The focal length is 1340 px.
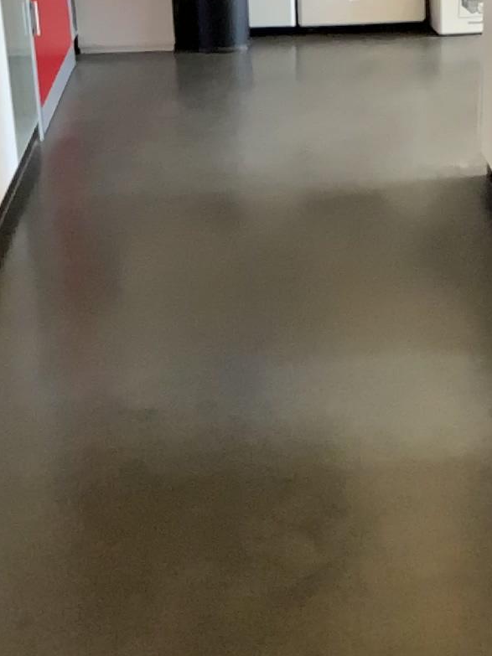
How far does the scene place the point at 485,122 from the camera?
4.11 m

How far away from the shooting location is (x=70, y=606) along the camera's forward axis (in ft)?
8.14

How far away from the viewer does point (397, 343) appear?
3283 mm

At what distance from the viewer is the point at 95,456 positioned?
2913 millimetres

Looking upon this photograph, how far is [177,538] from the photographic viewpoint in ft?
8.67

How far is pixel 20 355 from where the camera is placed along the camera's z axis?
10.9ft

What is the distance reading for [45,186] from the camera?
14.1 feet

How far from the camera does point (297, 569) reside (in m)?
2.53
